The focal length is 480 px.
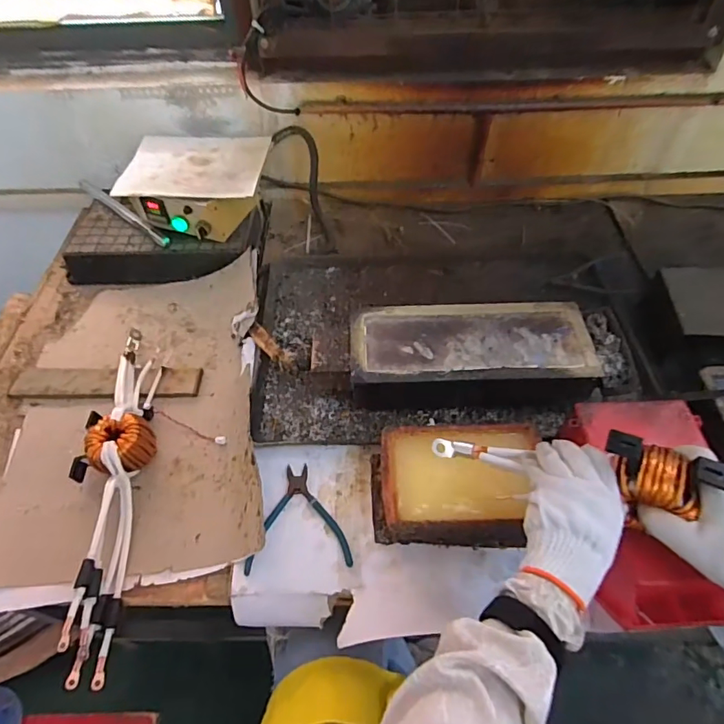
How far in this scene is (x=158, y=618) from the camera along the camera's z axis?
1.256 m

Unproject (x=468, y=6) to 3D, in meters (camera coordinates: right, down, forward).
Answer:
(0.185, -0.617, 0.825)

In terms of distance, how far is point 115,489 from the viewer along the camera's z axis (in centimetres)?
63.7

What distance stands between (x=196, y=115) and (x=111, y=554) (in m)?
0.812

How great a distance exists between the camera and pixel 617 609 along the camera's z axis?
48.0cm

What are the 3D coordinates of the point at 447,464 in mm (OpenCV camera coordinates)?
(108, 129, 598)

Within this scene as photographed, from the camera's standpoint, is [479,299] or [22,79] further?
[22,79]

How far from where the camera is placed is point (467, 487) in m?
0.577

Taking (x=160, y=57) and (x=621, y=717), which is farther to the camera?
(x=621, y=717)

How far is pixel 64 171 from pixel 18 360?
471 millimetres

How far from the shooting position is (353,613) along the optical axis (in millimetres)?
541

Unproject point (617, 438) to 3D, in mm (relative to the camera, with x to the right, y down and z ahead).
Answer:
(237, 71, 442)

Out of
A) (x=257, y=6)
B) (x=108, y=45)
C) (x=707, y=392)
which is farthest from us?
(x=108, y=45)

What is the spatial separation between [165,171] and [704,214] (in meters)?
1.133

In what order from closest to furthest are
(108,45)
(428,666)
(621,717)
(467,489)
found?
(428,666) → (467,489) → (108,45) → (621,717)

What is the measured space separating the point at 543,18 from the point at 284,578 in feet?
3.229

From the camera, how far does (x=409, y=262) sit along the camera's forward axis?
91.6cm

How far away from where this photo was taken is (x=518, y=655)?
0.334m

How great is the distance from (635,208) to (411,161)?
0.505m

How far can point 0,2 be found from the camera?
0.938 m

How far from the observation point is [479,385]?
71.3cm

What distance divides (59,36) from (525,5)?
87.0 centimetres

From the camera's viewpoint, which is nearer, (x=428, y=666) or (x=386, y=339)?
(x=428, y=666)
